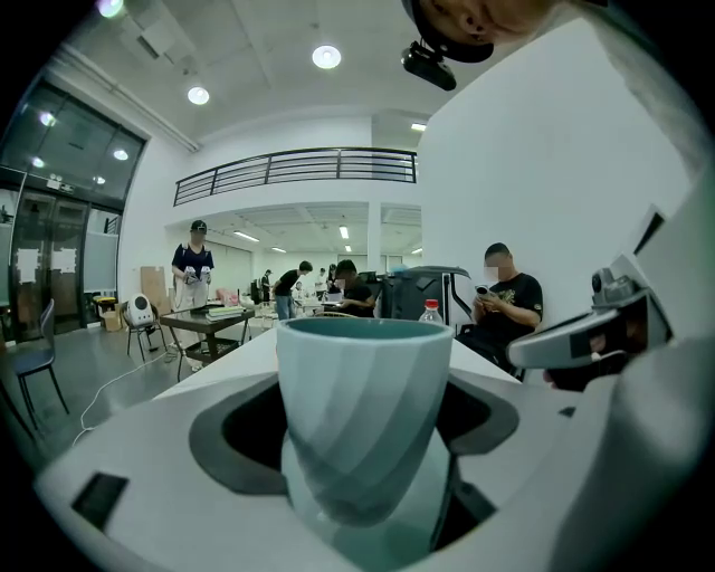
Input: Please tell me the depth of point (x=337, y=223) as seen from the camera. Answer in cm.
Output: 451.5
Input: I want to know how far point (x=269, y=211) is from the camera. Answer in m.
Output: 3.506
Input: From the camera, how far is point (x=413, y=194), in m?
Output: 2.828
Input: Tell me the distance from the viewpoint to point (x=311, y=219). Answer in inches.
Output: 163.4
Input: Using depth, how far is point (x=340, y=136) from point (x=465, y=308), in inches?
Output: 165.0
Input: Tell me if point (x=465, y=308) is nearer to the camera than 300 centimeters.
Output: yep
